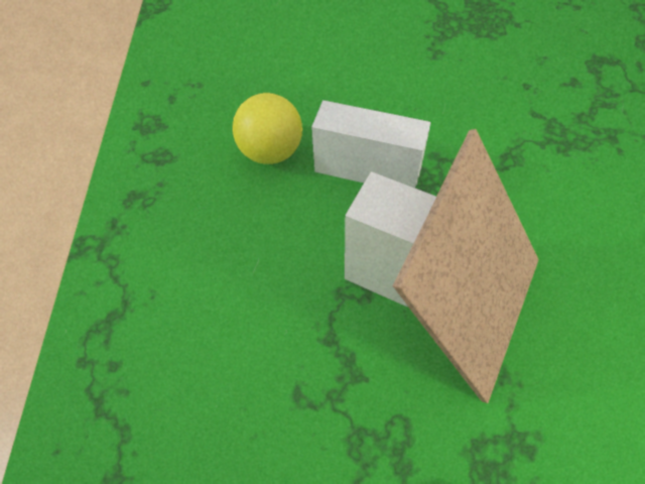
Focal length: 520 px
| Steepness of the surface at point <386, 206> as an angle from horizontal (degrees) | 0° |
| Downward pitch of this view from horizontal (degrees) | 60° |
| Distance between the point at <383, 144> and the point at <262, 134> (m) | 0.110 m |
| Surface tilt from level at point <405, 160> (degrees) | 90° |
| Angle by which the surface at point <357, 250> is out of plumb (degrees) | 0° |
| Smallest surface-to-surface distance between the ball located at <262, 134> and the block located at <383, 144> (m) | 0.017 m |
